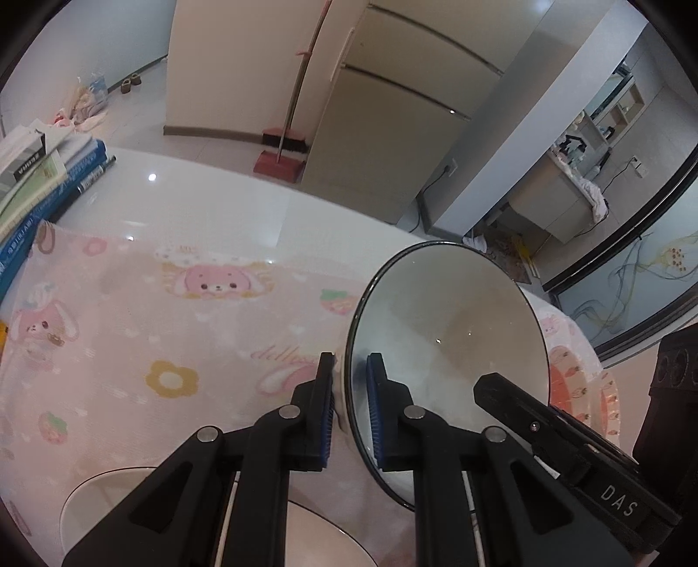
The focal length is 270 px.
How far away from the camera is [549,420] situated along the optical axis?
7.8 centimetres

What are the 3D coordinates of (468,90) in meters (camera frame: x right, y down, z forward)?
(0.426, -0.707, 0.677)

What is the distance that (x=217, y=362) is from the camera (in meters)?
0.154

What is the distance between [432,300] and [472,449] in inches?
3.40

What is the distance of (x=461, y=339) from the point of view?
0.473ft

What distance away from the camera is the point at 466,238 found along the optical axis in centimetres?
159.6

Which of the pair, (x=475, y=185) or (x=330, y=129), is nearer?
(x=330, y=129)

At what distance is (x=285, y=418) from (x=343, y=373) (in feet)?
0.102

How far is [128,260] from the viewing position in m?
0.156

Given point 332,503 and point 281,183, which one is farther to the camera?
point 281,183

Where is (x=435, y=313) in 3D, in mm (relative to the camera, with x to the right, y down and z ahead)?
(47, 12, 139)

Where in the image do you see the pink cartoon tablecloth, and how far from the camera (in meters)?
[131, 332], 0.137 meters

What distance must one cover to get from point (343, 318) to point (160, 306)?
0.136 metres

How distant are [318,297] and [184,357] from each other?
10.8 cm

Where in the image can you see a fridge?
[393, 114]

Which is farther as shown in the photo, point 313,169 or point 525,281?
point 525,281

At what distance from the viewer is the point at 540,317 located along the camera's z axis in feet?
1.024

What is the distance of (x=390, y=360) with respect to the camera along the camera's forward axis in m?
0.131

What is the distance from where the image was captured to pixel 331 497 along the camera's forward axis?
0.444ft

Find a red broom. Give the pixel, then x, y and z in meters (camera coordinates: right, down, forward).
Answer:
(293, 135), at (-0.262, -0.755, 1.125)
